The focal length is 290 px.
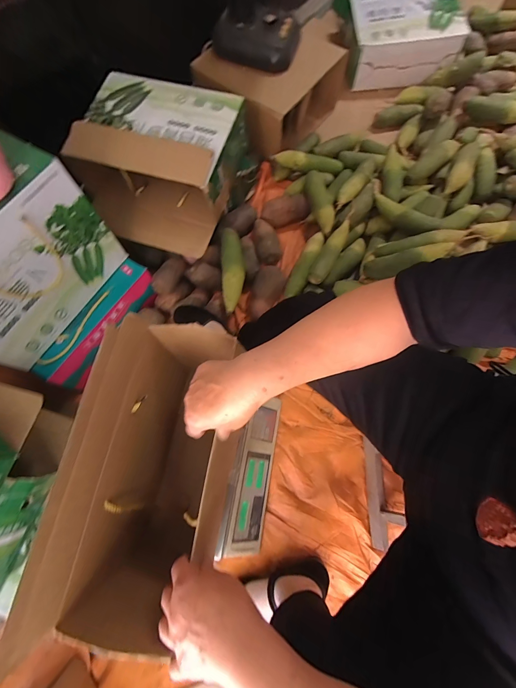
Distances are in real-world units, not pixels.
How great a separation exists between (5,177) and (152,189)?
1.254ft

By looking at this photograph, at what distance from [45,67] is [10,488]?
3.174 feet

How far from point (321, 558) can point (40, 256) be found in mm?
842

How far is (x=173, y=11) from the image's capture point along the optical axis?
4.090ft

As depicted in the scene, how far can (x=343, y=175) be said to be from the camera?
89.9cm

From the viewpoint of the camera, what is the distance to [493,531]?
0.24 metres

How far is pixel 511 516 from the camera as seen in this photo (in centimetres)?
23.5

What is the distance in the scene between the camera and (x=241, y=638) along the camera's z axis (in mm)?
248

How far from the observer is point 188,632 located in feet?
0.88

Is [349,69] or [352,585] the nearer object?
[352,585]

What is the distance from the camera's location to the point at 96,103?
0.71m

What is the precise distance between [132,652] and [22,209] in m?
0.63

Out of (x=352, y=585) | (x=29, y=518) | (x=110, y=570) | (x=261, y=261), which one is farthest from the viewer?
(x=261, y=261)

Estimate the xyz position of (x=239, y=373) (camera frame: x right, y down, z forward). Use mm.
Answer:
(-18, 29, 280)

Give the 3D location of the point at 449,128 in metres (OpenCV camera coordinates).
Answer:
(0.637, -0.716, 0.971)

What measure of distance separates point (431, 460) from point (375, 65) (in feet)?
4.30

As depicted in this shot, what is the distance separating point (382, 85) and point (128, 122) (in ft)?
3.15

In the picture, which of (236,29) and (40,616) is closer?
(40,616)

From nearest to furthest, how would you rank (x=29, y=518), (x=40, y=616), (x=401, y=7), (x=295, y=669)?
(x=295, y=669) < (x=40, y=616) < (x=29, y=518) < (x=401, y=7)

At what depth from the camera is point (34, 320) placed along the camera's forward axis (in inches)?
23.80

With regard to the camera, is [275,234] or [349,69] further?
[349,69]

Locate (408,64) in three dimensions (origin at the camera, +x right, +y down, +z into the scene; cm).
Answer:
(53.2, -98.3, 102.7)

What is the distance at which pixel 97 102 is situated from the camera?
0.71 meters
